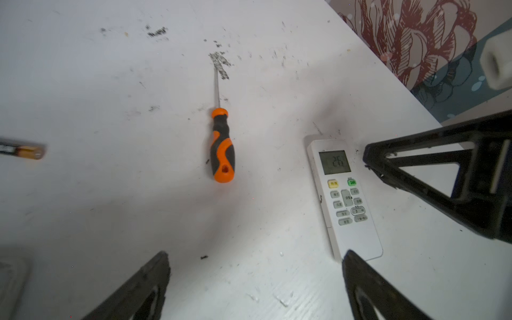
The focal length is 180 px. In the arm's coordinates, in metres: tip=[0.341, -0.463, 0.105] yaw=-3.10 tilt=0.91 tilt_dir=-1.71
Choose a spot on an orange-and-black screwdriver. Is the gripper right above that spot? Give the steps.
Orange-and-black screwdriver: pixel (223, 149)
Going straight down, the gripper lands at: (232, 253)
Gap right in the picture ≈ -0.017 m
Gap up in the picture ≈ 0.089 m
Picture right, in the arm's axes = (cos(yaw), sin(yaw)) = (cos(-3.10), sin(-3.10)) = (-0.999, -0.042)
Picture up, in the arm's axes = (-sin(yaw), cos(yaw)) = (0.042, -0.999)
Move = gap right × picture right + gap up × picture up = -0.017 × (-0.999, -0.042) + 0.089 × (0.042, -0.999) = (0.021, -0.088) m
Target = tip + move = (0.341, -0.463) + (0.021, -0.088) = (0.362, -0.551) m
Distance to move = √(0.021² + (-0.088)²) = 0.090 m
Lined up (within 0.02 m)? 0.090 ≥ 0.02, so no
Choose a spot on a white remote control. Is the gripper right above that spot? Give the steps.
White remote control: pixel (347, 216)
Going straight down, the gripper lands at: (232, 253)
Gap right in the picture ≈ 0.122 m
Gap up in the picture ≈ 0.032 m
Picture right, in the arm's axes = (cos(yaw), sin(yaw)) = (cos(-3.10), sin(-3.10)) = (-0.999, -0.042)
Picture up, in the arm's axes = (-sin(yaw), cos(yaw)) = (0.042, -0.999)
Move = gap right × picture right + gap up × picture up = 0.122 × (-0.999, -0.042) + 0.032 × (0.042, -0.999) = (-0.121, -0.037) m
Target = tip + move = (0.341, -0.463) + (-0.121, -0.037) = (0.220, -0.500) m
Distance to move = √((-0.121)² + (-0.037)²) = 0.127 m
Lined up (within 0.02 m)? 0.127 ≥ 0.02, so no
